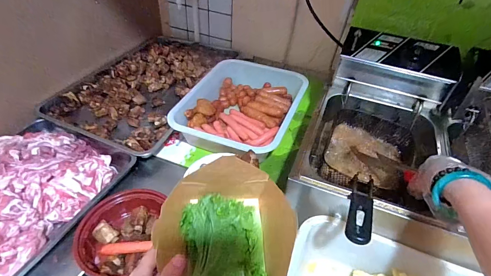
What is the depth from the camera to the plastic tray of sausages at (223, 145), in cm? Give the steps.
Edges: (172, 107), (285, 132)
Actual span across the view ≈ 33.3 cm
Apparent span = sqrt((285 - 172)^2 + (132 - 107)^2) = 116 px
Focal length ≈ 290 px
Depth = focal length * actual span / apparent span = 290 * 33.3 / 116 = 83.2 cm
